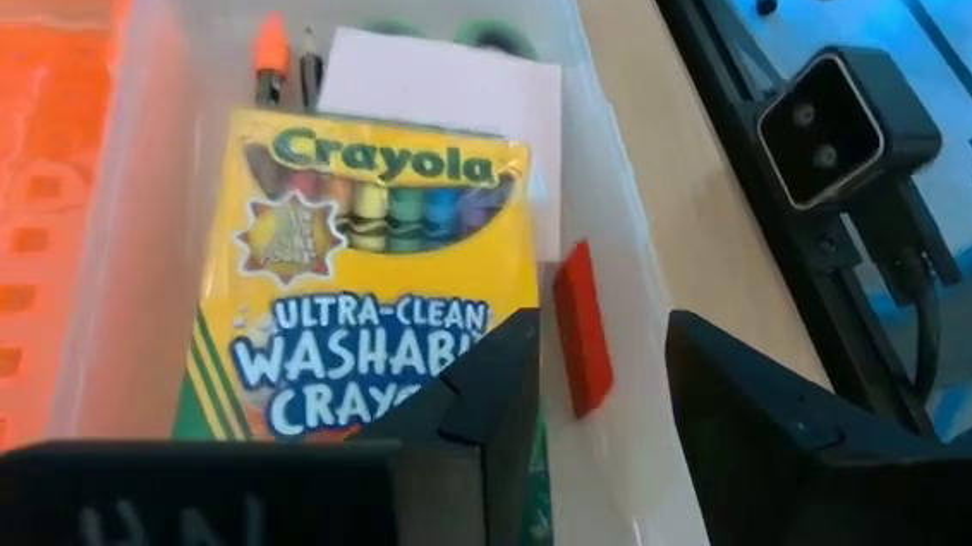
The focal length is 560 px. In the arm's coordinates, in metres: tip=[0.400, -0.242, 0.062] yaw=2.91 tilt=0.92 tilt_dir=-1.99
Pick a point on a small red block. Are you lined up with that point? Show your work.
Small red block: at (584, 325)
Spot straight below the gripper: (540, 417)
Gap right in the picture ≈ 0.008 m
Gap up in the picture ≈ 0.021 m
Picture right, in the arm's axes = (cos(yaw), sin(yaw)) = (cos(2.91), sin(2.91)) = (-0.973, 0.230)
Picture up, in the arm's axes = (-sin(yaw), cos(yaw)) = (-0.230, -0.973)
Move = gap right × picture right + gap up × picture up = 0.008 × (-0.973, 0.230) + 0.021 × (-0.230, -0.973) = (-0.013, -0.019) m
Goal = tip + move = (0.400, -0.242) + (-0.013, -0.019) = (0.387, -0.261) m
Distance to move = √((-0.013)² + (-0.019)²) = 0.023 m
Lined up (within 0.02 m)? 0.023 ≥ 0.02, so no
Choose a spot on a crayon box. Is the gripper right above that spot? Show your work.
Crayon box: at (370, 272)
Spot straight below the gripper: (540, 417)
Gap right in the picture ≈ -0.048 m
Gap up in the picture ≈ 0.016 m
Picture right, in the arm's axes = (cos(yaw), sin(yaw)) = (cos(2.91), sin(2.91)) = (-0.973, 0.230)
Picture up, in the arm's axes = (-sin(yaw), cos(yaw)) = (-0.230, -0.973)
Move = gap right × picture right + gap up × picture up = -0.048 × (-0.973, 0.230) + 0.016 × (-0.230, -0.973) = (0.043, -0.027) m
Goal = tip + move = (0.400, -0.242) + (0.043, -0.027) = (0.443, -0.269) m
Distance to move = √(0.043² + (-0.027)²) = 0.051 m
Lined up (within 0.02 m)? 0.051 ≥ 0.02, so no
